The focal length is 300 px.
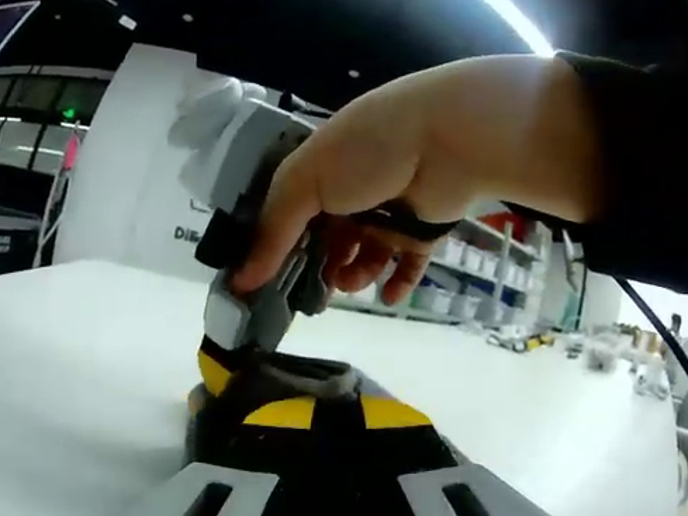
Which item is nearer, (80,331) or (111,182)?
(80,331)

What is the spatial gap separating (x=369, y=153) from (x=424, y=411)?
32.3cm

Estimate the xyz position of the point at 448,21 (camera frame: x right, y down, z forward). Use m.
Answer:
(0.816, -1.811, 1.651)

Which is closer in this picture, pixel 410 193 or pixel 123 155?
pixel 410 193

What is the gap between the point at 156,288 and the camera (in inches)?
25.27

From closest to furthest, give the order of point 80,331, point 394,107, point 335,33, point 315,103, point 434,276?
point 394,107 → point 80,331 → point 335,33 → point 315,103 → point 434,276

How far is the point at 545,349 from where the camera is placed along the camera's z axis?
1.14 metres

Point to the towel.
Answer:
[300, 385]

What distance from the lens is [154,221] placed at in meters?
2.19

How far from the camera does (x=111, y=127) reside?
5.784 ft

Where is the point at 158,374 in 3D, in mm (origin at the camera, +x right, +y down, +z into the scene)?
(-185, 117, 241)

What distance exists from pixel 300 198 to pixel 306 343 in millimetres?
461

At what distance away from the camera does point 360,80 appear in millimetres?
2486

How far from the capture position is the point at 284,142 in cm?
13.0

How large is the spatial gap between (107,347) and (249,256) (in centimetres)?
27.1

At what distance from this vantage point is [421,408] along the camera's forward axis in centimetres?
32.8

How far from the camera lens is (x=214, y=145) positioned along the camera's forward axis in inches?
5.12

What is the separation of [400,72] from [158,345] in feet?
9.13
